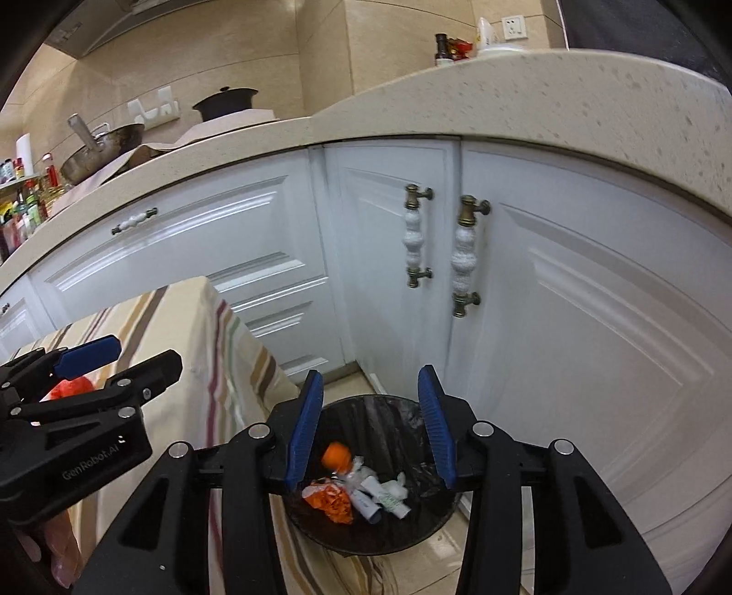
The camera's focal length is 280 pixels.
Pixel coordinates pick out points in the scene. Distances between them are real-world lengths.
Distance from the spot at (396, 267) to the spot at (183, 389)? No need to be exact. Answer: 13 inches.
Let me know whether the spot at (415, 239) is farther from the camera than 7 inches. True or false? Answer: True.
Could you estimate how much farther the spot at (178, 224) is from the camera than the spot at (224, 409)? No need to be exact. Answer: 8 inches.
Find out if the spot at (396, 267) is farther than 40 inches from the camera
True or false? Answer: False.
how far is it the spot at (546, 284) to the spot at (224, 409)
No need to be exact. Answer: 13 inches.
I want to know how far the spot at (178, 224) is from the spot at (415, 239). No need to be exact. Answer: 19 inches.
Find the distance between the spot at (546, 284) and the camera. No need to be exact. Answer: 7 inches.
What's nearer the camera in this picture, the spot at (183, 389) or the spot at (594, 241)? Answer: The spot at (594, 241).
